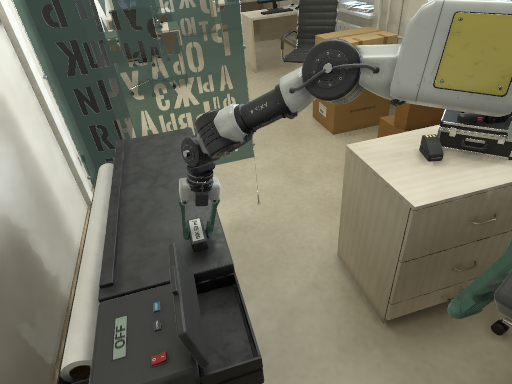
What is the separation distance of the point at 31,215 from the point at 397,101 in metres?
1.694

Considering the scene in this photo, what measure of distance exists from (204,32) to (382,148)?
7.087m

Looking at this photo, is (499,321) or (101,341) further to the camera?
(499,321)

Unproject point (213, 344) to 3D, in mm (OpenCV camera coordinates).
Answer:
(-97, 348, 780)

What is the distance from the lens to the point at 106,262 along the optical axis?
0.903 meters

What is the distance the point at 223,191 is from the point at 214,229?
1612mm

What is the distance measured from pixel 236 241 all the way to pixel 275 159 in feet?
3.342

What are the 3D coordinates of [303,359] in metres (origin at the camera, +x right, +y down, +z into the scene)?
(0.209, 0.737, 1.506)

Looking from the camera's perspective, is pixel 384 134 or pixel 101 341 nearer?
pixel 101 341

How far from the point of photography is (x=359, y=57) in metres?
0.560

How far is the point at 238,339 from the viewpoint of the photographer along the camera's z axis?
0.785 meters

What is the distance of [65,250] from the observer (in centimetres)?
192.2

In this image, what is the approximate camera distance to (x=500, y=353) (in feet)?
4.786

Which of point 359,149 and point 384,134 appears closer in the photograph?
point 359,149

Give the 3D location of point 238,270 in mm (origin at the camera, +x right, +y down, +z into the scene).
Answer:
(-100, 448, 1952)

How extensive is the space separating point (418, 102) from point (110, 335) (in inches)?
29.91

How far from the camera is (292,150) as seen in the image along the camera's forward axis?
9.938ft

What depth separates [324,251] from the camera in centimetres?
201.7

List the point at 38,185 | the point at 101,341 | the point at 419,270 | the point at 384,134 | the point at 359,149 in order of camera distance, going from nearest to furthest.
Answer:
the point at 101,341 < the point at 419,270 < the point at 359,149 < the point at 38,185 < the point at 384,134

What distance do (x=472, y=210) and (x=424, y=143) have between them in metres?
0.322

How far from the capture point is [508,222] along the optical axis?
1.393 metres

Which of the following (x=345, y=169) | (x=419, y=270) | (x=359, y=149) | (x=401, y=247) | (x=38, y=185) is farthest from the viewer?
(x=38, y=185)

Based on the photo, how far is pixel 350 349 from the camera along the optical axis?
152.5 cm
